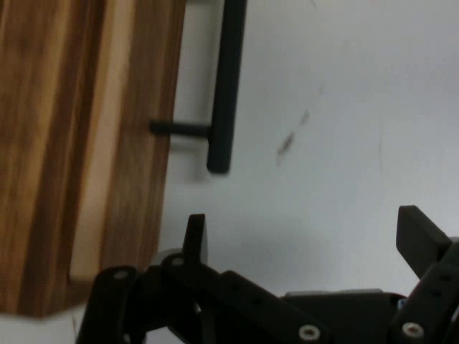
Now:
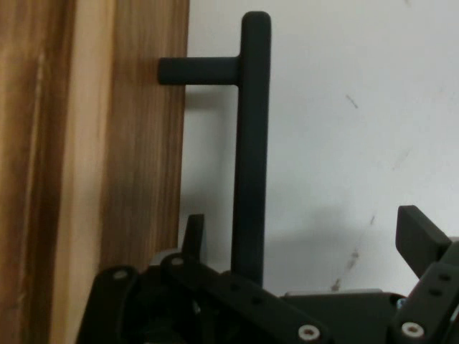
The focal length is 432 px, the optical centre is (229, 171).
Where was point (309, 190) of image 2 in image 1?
[275, 66]
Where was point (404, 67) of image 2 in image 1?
out of view
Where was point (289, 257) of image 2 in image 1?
[257, 114]
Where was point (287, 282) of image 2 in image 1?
[254, 131]
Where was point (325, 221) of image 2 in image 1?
[285, 89]
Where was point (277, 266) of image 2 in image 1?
[247, 120]
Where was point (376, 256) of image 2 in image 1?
[320, 114]
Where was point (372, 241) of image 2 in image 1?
[317, 104]
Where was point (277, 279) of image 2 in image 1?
[247, 128]
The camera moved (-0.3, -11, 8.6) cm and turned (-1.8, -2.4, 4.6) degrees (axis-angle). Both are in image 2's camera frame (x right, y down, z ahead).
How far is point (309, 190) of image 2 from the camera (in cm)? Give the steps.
Same point in image 1: (275, 66)
Lens distortion: small
Without the rotation = (275, 66) rotated by (1.8, 2.4, -4.6) degrees = (285, 47)
Disparity in y = 47 - 190 = -143 px
Pixels from centre = 47 - 171 = -124 px
Depth = (focal length × move down - pixels from centre × move ahead) / disparity = (432 × (-11) - (-124) × 8.6) / (-143) = (-4752 - (-1066.4)) / (-143) = -3685.6 / (-143) = 25.8 cm
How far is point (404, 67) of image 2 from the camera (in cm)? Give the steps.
Same point in image 1: out of view, so can't triangulate
Depth ≈ 25.9 cm
